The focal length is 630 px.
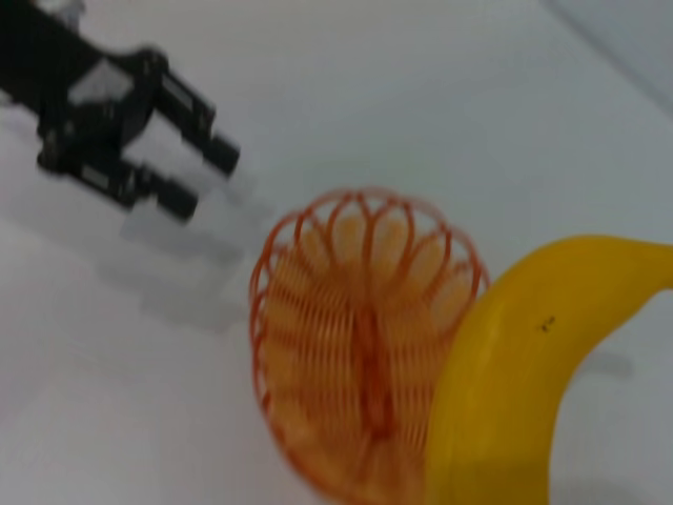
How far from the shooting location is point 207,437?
31.6 cm

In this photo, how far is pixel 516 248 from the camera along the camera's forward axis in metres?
0.392

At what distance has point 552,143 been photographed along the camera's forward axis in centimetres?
45.1

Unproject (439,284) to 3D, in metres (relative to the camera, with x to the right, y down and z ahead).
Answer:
(0.052, 0.017, 0.348)

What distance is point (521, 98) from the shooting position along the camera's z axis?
48.2 cm

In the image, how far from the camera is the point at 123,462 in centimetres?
30.8

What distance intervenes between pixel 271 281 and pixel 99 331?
0.341 feet

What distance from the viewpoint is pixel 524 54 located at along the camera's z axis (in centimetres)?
51.7

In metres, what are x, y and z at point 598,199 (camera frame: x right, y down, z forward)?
(0.166, -0.036, 0.418)

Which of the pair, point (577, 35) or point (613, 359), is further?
point (577, 35)

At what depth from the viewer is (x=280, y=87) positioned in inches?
19.30

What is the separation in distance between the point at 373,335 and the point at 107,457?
14.5 centimetres

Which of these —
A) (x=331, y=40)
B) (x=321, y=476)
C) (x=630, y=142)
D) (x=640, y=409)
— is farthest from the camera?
(x=331, y=40)

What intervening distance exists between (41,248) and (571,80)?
1.300ft

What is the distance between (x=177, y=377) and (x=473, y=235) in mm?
195

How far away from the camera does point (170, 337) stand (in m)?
0.351

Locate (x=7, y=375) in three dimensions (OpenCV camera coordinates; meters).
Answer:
(-0.176, 0.063, 0.337)

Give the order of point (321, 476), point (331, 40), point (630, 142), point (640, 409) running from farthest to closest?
point (331, 40) → point (630, 142) → point (640, 409) → point (321, 476)

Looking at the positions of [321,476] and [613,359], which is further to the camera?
[613,359]

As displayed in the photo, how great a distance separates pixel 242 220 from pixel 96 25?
0.262 metres

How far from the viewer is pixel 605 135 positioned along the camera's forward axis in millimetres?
457

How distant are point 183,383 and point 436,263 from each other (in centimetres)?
14.9

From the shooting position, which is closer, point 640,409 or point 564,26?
point 640,409
